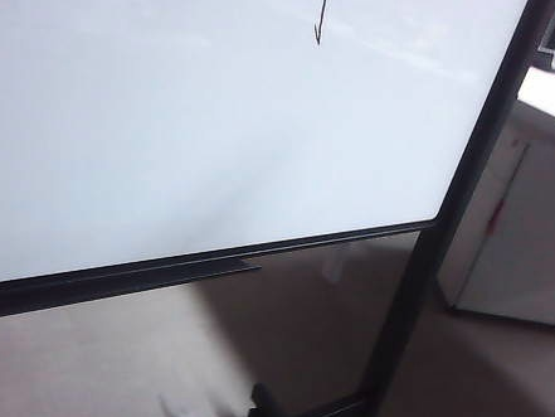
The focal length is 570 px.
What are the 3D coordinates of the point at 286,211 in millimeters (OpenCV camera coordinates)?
(9, 3, 603)

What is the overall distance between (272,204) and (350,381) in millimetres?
1034

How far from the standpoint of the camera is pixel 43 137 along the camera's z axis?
42.2 cm

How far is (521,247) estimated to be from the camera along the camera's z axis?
1.69 m

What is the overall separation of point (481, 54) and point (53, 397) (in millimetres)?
1113

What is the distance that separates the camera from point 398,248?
2168 millimetres

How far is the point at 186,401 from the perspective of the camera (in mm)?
1323

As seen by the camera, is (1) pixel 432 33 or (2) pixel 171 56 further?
(1) pixel 432 33

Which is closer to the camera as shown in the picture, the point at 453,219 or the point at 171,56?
the point at 171,56

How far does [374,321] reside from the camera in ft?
5.71

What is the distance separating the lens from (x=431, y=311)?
181.0 centimetres

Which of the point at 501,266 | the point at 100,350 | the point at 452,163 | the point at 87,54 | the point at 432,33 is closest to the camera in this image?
the point at 87,54

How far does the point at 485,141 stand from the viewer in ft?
2.39

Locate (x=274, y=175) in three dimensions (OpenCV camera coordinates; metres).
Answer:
(-0.003, -0.033, 0.568)

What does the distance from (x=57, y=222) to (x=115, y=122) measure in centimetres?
9.5

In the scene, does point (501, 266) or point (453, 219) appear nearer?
point (453, 219)

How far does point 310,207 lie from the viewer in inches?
24.47

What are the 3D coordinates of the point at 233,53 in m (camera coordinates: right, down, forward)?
(-0.036, -0.128, 0.474)

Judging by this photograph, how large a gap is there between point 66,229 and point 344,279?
1.52m

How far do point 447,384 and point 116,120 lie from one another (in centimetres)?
133.7

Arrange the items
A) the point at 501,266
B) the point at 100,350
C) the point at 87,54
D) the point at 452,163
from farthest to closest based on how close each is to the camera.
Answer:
the point at 501,266 → the point at 100,350 → the point at 452,163 → the point at 87,54

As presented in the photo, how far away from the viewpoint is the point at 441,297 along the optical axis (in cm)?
188.9

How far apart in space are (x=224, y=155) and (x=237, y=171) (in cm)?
2.4
